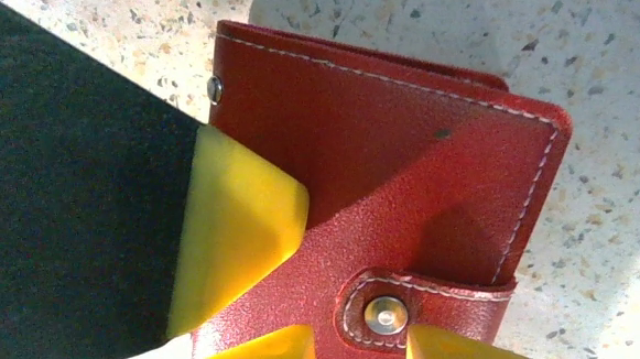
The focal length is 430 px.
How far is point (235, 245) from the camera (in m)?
0.075
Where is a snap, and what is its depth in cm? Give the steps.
Location: (384, 316)
Edges: (364, 316), (408, 316)
Apparent span = 408 − 364 = 44 px
Physical span ≈ 1.0 cm
Depth = focal length × physical span ÷ apparent span = 430 × 1.0 ÷ 44 = 9.8 cm
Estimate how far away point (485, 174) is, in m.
0.089
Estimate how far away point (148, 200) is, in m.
0.063
